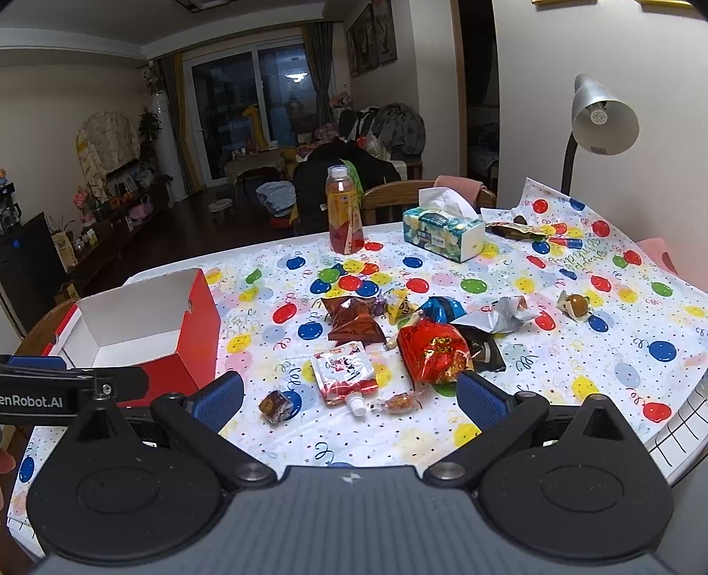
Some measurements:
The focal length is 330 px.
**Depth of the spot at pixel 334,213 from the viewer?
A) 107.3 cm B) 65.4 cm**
B) 65.4 cm

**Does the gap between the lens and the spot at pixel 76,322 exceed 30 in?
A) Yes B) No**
B) No

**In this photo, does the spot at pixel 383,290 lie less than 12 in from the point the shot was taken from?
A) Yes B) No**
B) No

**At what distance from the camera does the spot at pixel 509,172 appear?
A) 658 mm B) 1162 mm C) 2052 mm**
B) 1162 mm

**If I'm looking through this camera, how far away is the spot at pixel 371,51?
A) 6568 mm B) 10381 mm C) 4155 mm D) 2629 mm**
D) 2629 mm

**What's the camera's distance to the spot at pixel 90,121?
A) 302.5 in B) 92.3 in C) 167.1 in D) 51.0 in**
B) 92.3 in

